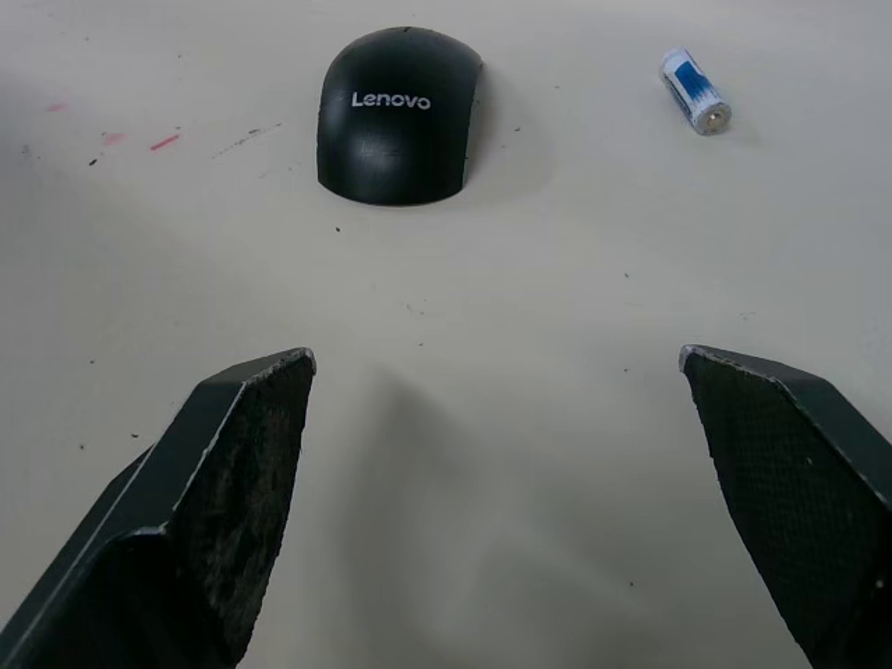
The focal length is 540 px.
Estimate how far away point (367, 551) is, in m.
0.11
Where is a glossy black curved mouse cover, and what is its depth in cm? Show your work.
Pixel: (397, 91)
Endpoints: (320, 104), (468, 127)
Size in the image = √((468 − 320)² + (127 − 104)²) = 150 px
Physical size ≈ 5.0 cm
Distance from the camera = focal length × physical size ÷ size in the image = 540 × 5.0 ÷ 150 = 18.0 cm
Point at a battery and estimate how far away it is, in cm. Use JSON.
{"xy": [707, 112], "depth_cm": 20.6}
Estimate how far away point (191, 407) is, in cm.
6.8
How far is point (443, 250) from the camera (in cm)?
16.9
